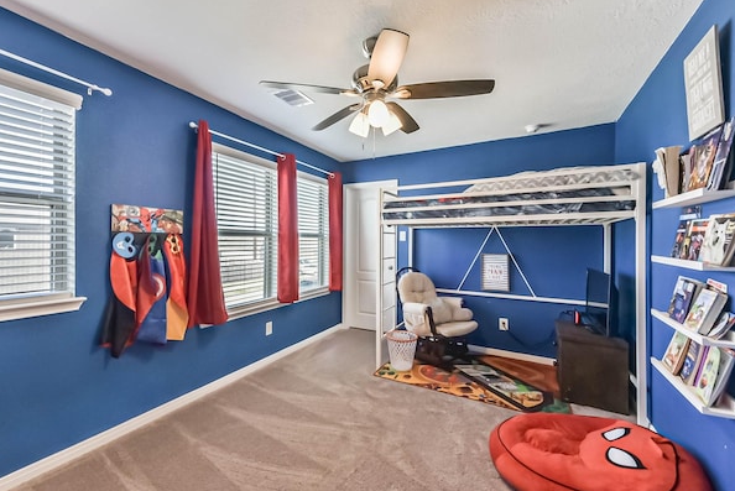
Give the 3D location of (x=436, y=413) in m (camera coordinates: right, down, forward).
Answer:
(0.50, 1.25, 2.34)

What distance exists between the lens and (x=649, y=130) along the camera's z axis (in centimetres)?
222

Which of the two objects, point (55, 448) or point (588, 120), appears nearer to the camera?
point (55, 448)

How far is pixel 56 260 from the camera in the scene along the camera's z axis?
5.78 ft

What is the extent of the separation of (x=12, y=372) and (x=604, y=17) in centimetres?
365

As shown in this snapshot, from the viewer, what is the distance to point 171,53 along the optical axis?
6.40 feet

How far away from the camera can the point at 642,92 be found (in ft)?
7.73

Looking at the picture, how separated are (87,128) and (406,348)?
9.70 ft

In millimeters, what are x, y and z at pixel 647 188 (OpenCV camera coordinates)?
(1928, -396, 2208)

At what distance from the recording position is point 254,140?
9.93 feet

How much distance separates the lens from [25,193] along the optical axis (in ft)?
5.30

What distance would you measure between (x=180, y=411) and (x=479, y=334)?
3.06 metres

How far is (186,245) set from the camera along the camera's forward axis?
241cm

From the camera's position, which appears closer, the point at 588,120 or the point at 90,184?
the point at 90,184

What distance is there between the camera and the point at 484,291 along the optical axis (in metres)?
3.69

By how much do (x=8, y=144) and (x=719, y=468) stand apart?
12.1 feet

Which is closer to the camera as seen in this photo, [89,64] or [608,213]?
[89,64]

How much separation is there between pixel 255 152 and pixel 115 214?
55.6 inches

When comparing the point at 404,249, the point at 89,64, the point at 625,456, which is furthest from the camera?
the point at 404,249

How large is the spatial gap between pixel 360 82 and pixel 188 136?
1.53m

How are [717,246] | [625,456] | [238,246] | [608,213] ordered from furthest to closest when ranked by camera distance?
[238,246] > [608,213] > [625,456] > [717,246]

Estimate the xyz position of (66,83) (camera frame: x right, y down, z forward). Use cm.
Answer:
(-178, -96, 175)

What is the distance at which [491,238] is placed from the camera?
144 inches
